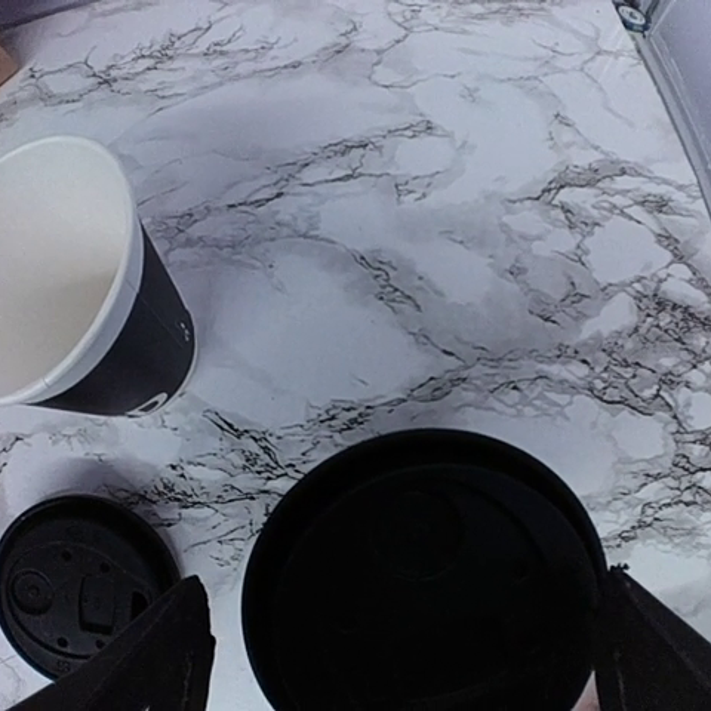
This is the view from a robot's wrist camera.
Q1. Which way in the image, up or down, should the robot move the cup at x=62, y=314 to put it at the lid at x=79, y=566?
A1. down

Q2. So in this frame, is the cup at x=62, y=314 off to the left or the right of the gripper?
A2. left

Q3. Which way should the gripper move sideways to get away from the lid at x=79, y=566, left or right?
A3. right

Q4. Can you tell me whether moving the gripper 18 cm forward would bring its fingertips beyond the cup at x=62, y=314?
A4. yes

Q5. Picture the gripper moving 2.4 cm forward the way it points: would its fingertips end up short of the lid at x=79, y=566?
A5. yes

